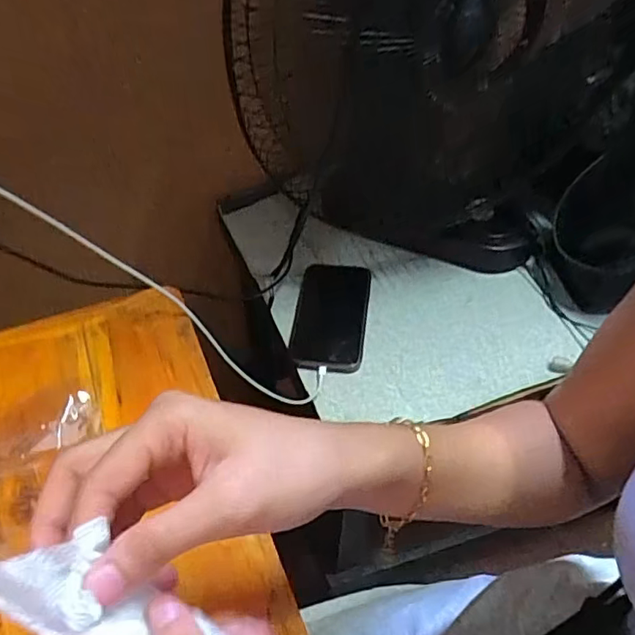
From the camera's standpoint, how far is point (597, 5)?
637 mm

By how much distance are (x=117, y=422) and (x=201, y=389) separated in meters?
0.07

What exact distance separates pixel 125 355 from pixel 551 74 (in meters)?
0.55

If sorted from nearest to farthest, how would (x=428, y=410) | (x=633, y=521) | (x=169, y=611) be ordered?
(x=169, y=611) < (x=633, y=521) < (x=428, y=410)

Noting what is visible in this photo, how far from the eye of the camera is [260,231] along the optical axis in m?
0.77

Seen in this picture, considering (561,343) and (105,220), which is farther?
(105,220)

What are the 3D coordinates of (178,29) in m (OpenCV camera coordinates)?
(-0.121, -0.242, 0.495)

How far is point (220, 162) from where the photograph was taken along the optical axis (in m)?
0.78

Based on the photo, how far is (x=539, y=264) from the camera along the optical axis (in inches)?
26.55

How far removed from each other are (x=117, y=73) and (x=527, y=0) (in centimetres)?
37.5

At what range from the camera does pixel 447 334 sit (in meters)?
0.62

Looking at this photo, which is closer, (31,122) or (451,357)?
(451,357)

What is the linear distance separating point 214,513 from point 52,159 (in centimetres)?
68.6

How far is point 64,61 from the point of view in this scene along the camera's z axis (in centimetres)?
57.2

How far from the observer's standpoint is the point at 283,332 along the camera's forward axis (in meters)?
0.62

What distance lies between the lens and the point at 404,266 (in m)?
0.69

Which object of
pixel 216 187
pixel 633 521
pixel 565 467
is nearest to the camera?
pixel 633 521

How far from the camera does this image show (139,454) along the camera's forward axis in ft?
0.64

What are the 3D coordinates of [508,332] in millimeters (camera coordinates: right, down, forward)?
(200, 19, 620)

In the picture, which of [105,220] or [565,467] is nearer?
[565,467]

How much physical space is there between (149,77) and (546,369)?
0.50 metres

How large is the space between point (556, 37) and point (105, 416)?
58.7 cm

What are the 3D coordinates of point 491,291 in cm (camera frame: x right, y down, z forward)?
(19.4, -2.6, 66.6)
